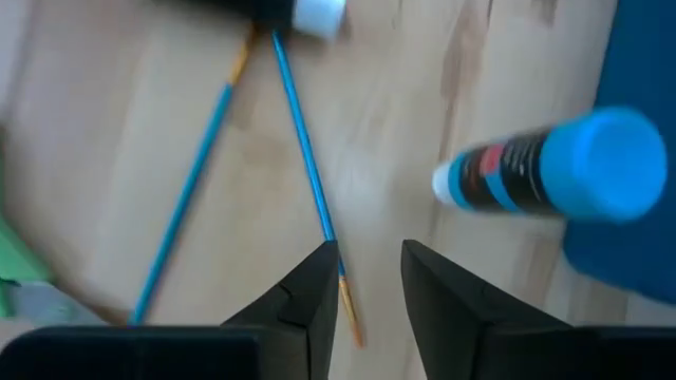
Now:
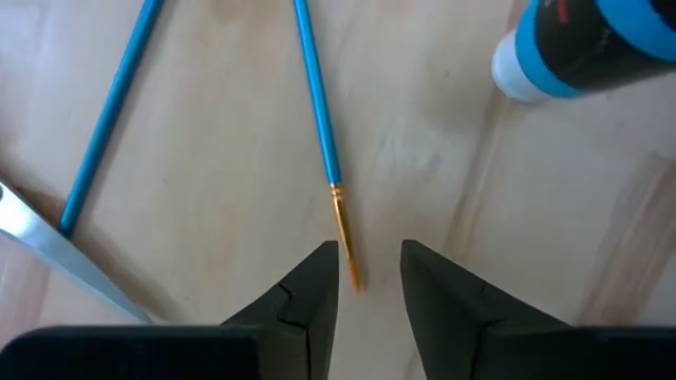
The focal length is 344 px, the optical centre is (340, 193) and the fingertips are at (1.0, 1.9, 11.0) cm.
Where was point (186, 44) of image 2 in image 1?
[228, 177]
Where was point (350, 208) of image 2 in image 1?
[352, 290]
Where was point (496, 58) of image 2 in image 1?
[434, 178]
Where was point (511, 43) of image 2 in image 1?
[445, 175]
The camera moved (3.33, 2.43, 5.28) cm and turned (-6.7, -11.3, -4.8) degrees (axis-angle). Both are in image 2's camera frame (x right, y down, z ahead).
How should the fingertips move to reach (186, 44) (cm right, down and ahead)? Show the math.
In image 1: (228, 177)
Lens distortion: small
Corrected for the turn = (228, 177) rotated by (6.7, 11.3, 4.8) degrees = (302, 131)
Disparity in x = 302 − 186 = 116 px
Pixels from centre = 302 − 340 = -38 px
Depth = (focal length × move right − pixels from centre × move ahead) ÷ disparity = (344 × 3.33 − (-38) × 5.28) ÷ 116 = (1145.52 − (-200.64)) ÷ 116 = 1346.16 ÷ 116 = 11.6 cm
Right of the camera = (x − centre x) × depth ÷ focal length = (186 − 340) × 11.6 ÷ 344 = -5.2 cm
Down from the camera = (y − centre y) × depth ÷ focal length = (44 − 193) × 11.6 ÷ 344 = -5.0 cm
Offset = (right, down, depth) − fingertips = (-5.2, -5.0, 11.6) − (1.0, 1.9, 11.0) = (-6.2, -6.9, 0.6) cm
Would the fingertips close on that exact spot? no
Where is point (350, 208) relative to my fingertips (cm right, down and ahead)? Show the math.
In image 1: (352, 290)
Lens distortion: small
Corrected for the turn = (352, 290) rotated by (6.7, 11.3, 4.8) degrees = (413, 253)
Disparity in x = 413 − 350 = 63 px
Pixels from centre = 413 − 340 = 73 px
Depth = (focal length × move right − pixels from centre × move ahead) ÷ disparity = (344 × 3.33 − 73 × 5.28) ÷ 63 = (1145.52 − 385.44) ÷ 63 = 760.08 ÷ 63 = 12.1 cm
Right of the camera = (x − centre x) × depth ÷ focal length = (350 − 340) × 12.1 ÷ 344 = 0.4 cm
Down from the camera = (y − centre y) × depth ÷ focal length = (208 − 193) × 12.1 ÷ 344 = 0.5 cm
Offset = (right, down, depth) − fingertips = (0.4, 0.5, 12.1) − (1.0, 1.9, 11.0) = (-0.6, -1.4, 1.1) cm
Would the fingertips close on that exact spot? no
